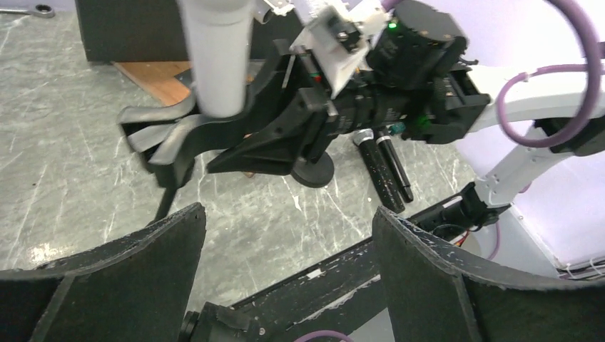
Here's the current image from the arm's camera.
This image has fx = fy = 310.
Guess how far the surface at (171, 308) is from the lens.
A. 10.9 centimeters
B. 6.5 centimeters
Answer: A.
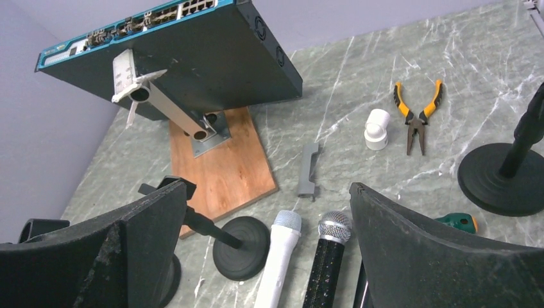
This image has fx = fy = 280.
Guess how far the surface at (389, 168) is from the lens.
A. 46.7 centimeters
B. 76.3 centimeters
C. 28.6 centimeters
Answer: A.
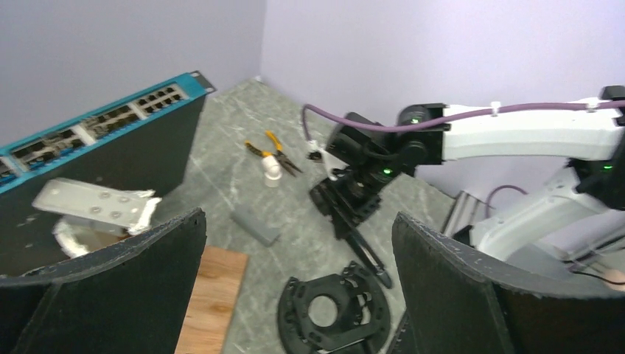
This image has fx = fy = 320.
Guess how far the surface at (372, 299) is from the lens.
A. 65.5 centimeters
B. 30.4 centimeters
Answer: B.
